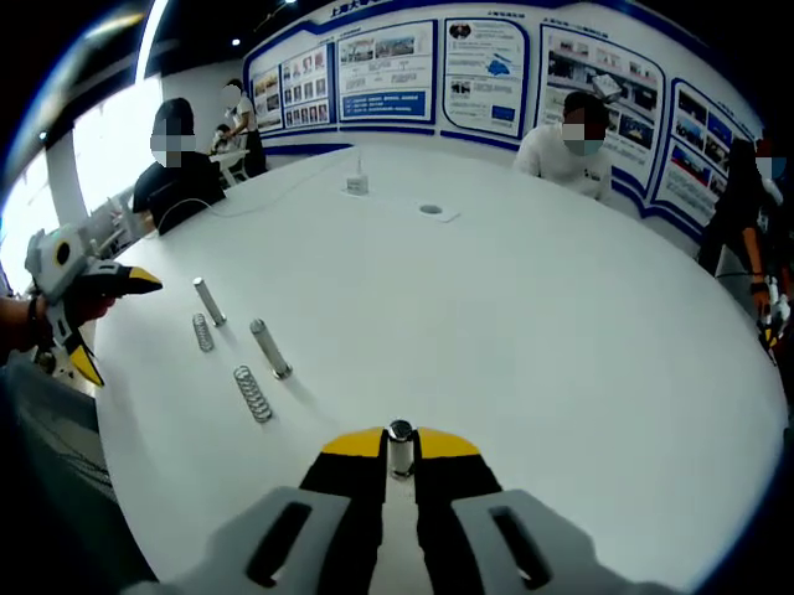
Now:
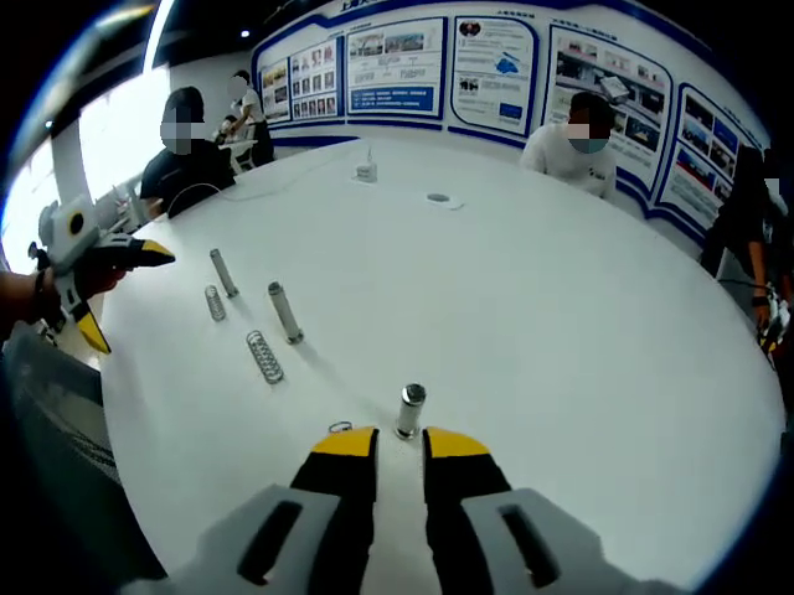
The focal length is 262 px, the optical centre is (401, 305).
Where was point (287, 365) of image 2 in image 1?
[275, 401]
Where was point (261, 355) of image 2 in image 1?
[249, 391]
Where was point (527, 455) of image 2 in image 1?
[523, 489]
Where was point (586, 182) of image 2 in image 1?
[581, 184]
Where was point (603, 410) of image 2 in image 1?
[603, 436]
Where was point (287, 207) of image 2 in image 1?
[275, 224]
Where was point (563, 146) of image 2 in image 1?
[558, 148]
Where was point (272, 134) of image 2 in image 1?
[264, 143]
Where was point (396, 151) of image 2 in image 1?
[388, 160]
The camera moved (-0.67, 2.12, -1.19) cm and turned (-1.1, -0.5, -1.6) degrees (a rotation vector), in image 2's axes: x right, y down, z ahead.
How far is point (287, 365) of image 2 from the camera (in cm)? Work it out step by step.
Same point in image 1: (275, 401)
Lens distortion: too large to triangulate
Depth ≈ 19.5 cm
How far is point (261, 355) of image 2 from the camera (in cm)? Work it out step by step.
Same point in image 1: (249, 391)
Lens distortion: too large to triangulate
Depth ≈ 19.7 cm
